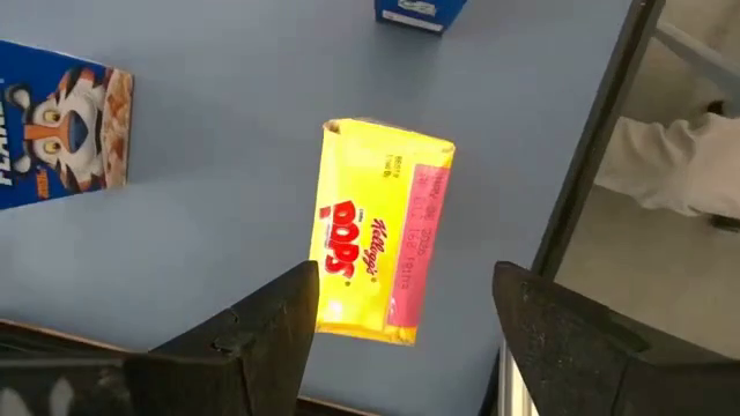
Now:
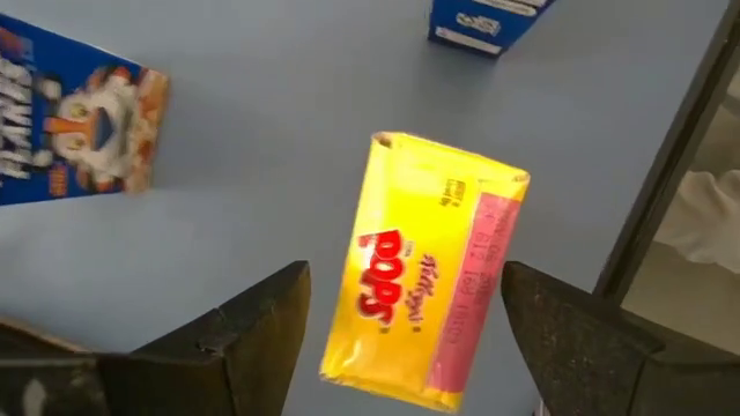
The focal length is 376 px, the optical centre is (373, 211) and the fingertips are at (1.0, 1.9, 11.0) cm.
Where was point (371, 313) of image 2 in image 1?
[335, 270]
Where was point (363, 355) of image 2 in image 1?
[333, 305]
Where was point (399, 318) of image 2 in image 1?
[359, 272]
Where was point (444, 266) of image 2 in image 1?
[391, 226]
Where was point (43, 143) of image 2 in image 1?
[24, 150]
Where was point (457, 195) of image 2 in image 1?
[396, 168]
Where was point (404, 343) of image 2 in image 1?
[364, 292]
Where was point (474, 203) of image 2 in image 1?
[410, 173]
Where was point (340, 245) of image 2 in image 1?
[308, 221]
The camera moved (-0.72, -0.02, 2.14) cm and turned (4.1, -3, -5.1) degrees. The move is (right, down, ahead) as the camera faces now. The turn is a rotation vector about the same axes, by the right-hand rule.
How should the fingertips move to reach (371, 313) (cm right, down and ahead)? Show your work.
In image 1: (335, 270)
Lens distortion: small
With the camera's turn undone = (335, 270) rotated by (-4.1, 3, 5.1) degrees = (348, 295)
Disparity in x = 348 - 371 = -23 px
Pixels from centre = 348 - 373 = -25 px
Depth = (focal length · move right - pixels from centre · move ahead) / disparity = (376 · (-0.72) - (-25) · 2.14) / (-23) = (-270.72 - (-53.5)) / (-23) = -217.22 / (-23) = 9.4 cm
Right of the camera = (x - centre x) · depth / focal length = (371 - 373) · 9.4 / 376 = -0.1 cm
Down from the camera = (y - centre y) · depth / focal length = (313 - 211) · 9.4 / 376 = 2.6 cm
From the fingertips = (right, down, depth) - fingertips = (-0.1, 2.6, 9.4) - (1.0, 1.9, 11.0) = (-1.1, 0.7, -1.6) cm
Between the fingers? yes
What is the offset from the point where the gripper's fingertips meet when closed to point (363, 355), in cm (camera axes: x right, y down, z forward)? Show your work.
In image 1: (333, 305)
Lens distortion: small
With the camera's turn undone = (333, 305) rotated by (-4.1, 3, 5.1) degrees = (343, 330)
Disparity in y = 330 - 355 = -25 px
Pixels from centre = 330 - 211 = 119 px
Depth = (focal length · move down - pixels from centre · move ahead) / disparity = (376 · (-0.02) - 119 · 2.14) / (-25) = (-7.52 - 254.66) / (-25) = -262.18 / (-25) = 10.5 cm
Right of the camera = (x - centre x) · depth / focal length = (363 - 373) · 10.5 / 376 = -0.3 cm
Down from the camera = (y - centre y) · depth / focal length = (355 - 211) · 10.5 / 376 = 4.0 cm
From the fingertips = (right, down, depth) - fingertips = (-0.3, 4.0, 10.5) - (1.0, 1.9, 11.0) = (-1.3, 2.1, -0.5) cm
Between the fingers? no
